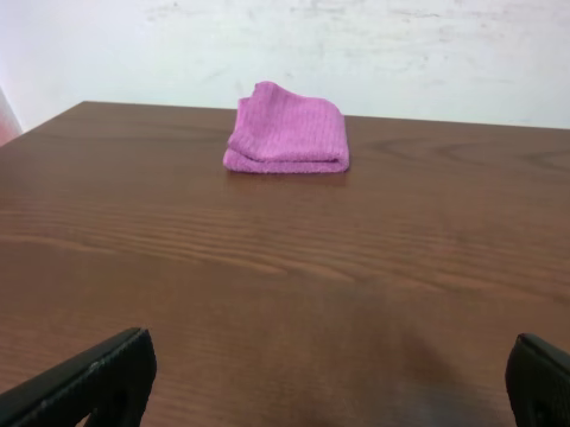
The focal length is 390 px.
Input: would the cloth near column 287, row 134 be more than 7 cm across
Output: yes
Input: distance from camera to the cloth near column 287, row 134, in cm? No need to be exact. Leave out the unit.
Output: 49
